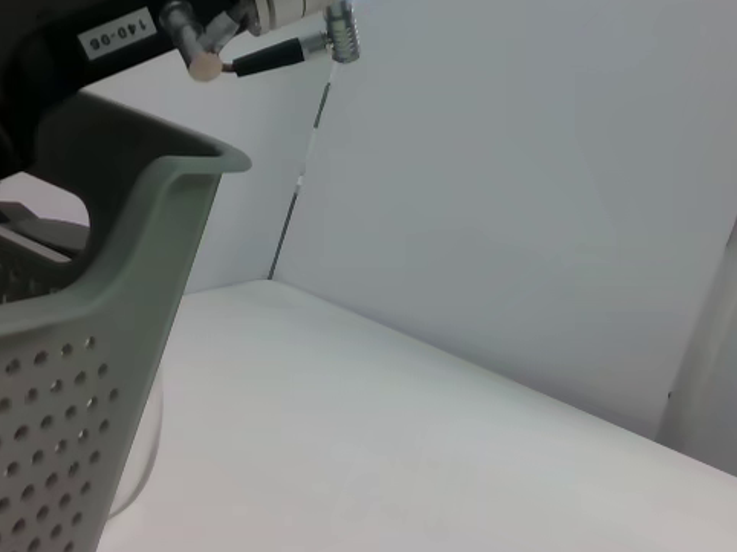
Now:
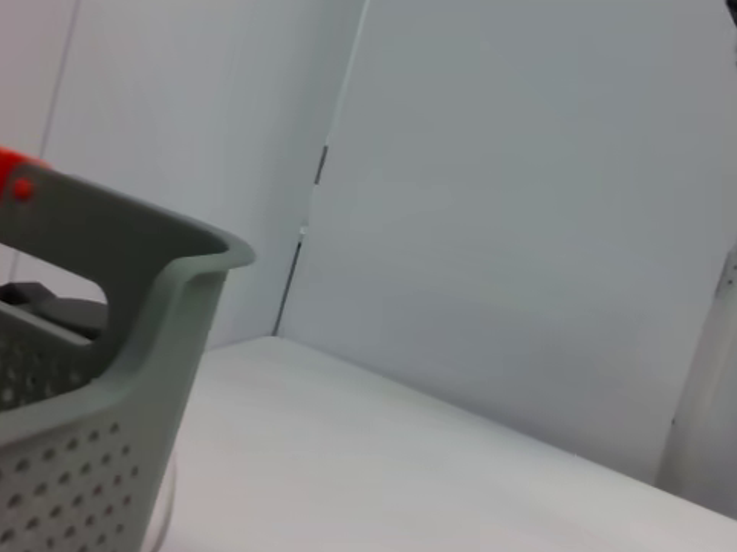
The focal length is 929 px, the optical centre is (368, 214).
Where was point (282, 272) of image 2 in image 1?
[279, 215]
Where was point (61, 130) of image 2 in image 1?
hidden
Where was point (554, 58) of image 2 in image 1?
out of view
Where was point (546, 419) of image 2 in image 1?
[547, 371]
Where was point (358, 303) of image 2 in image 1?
[357, 249]
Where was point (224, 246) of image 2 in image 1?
[216, 152]
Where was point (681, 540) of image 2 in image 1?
[683, 494]
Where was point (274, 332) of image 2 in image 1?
[269, 276]
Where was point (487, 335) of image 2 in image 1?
[488, 284]
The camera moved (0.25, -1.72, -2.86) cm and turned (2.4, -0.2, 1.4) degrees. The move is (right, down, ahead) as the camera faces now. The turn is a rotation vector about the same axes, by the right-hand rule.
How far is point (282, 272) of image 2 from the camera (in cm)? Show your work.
Match in image 1: (279, 215)
Lens distortion: small
Without the rotation = (279, 215) rotated by (-2.4, 0.2, -1.4) degrees = (283, 256)
Parallax in y = 256 - 272 = -16 px
Pixels from centre = 256 - 214 = 42 px
Depth = (focal length * move down - pixels from centre * move ahead) / parallax = (929 * (-1.72) - 42 * (-2.86)) / (-16) = (-1597.88 - (-120.12)) / (-16) = -1477.76 / (-16) = 92.4 cm
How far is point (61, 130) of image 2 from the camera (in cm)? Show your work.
Match in image 1: hidden, so can't triangulate
Estimated depth ≈ 58.2 cm
